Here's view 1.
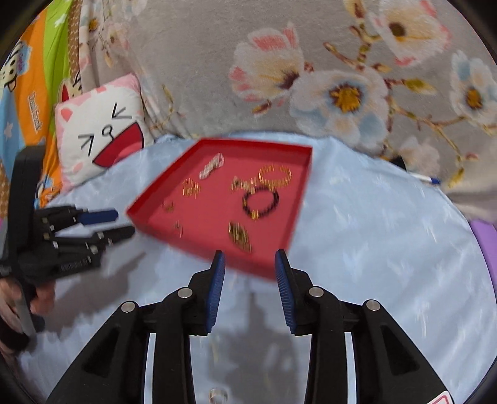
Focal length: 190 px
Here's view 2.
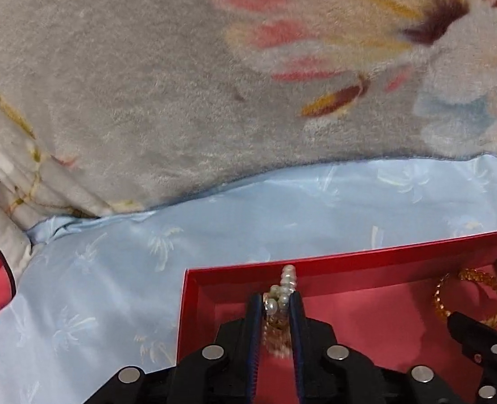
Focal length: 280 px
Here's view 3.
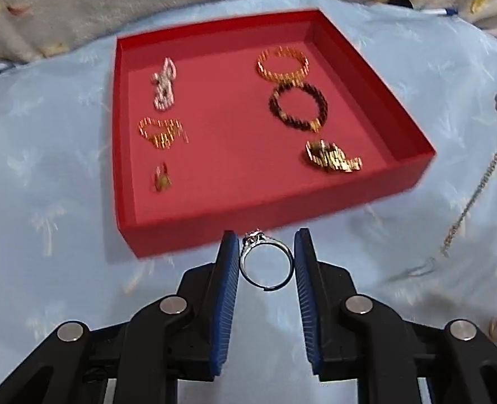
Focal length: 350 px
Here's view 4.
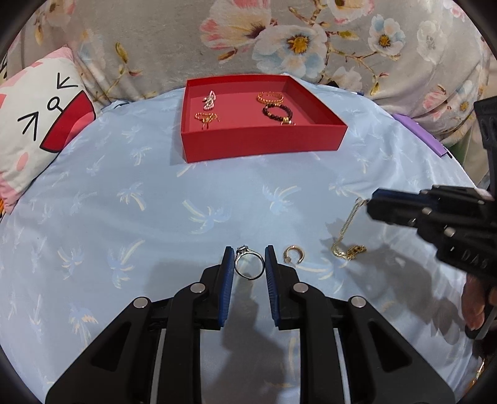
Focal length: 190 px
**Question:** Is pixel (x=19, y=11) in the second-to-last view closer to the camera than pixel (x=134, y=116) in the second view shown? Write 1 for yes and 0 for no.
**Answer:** 0

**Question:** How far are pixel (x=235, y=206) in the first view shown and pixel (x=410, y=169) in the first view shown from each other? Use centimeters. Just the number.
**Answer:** 40.8

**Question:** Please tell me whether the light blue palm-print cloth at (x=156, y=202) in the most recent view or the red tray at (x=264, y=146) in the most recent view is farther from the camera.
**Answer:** red tray

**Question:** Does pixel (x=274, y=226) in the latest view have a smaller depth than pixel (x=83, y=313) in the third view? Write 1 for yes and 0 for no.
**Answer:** 1

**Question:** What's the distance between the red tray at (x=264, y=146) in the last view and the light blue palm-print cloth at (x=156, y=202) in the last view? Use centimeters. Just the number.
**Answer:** 15.5

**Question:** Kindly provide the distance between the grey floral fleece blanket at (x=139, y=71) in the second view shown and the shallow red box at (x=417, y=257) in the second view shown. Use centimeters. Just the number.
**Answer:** 22.2

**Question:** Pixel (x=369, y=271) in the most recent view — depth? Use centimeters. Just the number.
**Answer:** 14.6

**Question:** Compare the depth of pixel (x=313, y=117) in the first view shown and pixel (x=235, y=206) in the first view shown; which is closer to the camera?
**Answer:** pixel (x=235, y=206) in the first view shown

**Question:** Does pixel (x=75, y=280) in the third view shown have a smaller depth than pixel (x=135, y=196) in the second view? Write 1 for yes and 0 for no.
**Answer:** 1

